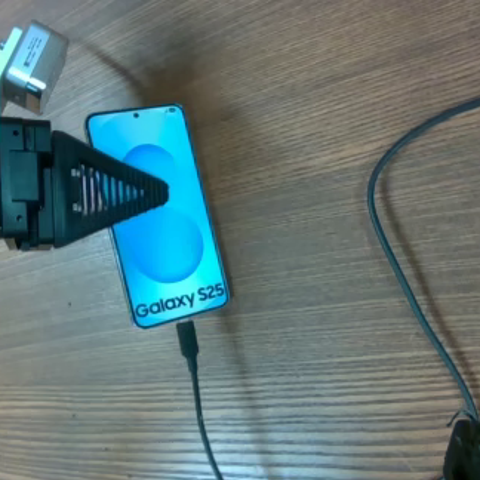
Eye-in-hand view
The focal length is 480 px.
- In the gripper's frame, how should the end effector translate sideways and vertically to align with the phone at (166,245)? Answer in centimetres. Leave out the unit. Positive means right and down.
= (-3.6, 5.5)
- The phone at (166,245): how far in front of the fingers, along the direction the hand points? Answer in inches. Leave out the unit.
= 9.4
